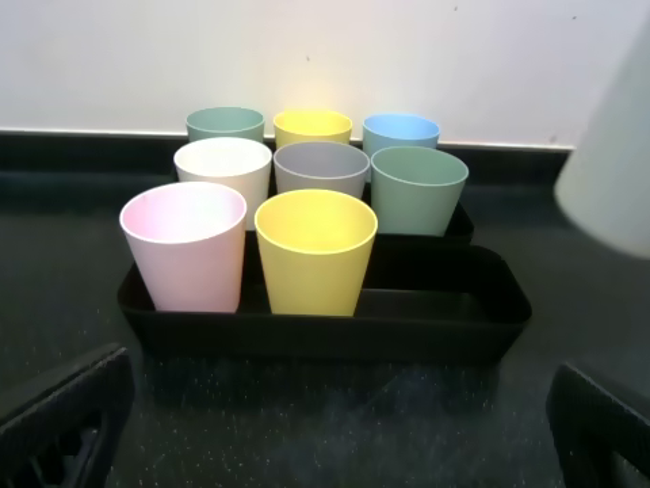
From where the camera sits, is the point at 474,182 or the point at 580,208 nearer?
the point at 580,208

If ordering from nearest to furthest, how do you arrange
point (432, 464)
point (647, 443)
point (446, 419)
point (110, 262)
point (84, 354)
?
point (647, 443)
point (432, 464)
point (446, 419)
point (84, 354)
point (110, 262)

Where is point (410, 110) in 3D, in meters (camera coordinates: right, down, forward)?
(0.093, -0.144, 0.475)

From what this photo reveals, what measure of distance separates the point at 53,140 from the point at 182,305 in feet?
1.020

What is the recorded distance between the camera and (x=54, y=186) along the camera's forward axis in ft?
1.540

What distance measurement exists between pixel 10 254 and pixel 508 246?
447mm

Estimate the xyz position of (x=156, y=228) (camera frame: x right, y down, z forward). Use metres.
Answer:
(-0.112, -0.010, 0.289)

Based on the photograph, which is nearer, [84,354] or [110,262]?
[84,354]

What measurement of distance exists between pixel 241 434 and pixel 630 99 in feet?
0.777

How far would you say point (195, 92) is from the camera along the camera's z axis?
0.452 metres

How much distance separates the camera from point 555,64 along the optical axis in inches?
18.00

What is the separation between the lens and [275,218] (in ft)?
0.935

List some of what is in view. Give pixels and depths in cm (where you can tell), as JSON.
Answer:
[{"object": "pale wall", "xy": [56, 61], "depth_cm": 43.1}, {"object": "black tray", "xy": [438, 319]}]

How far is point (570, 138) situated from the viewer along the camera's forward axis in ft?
1.657

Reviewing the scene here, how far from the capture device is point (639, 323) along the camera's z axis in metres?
0.338

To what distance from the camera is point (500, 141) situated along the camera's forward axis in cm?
50.1

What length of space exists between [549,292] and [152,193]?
0.316 meters

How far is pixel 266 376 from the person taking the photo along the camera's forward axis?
10.91 inches
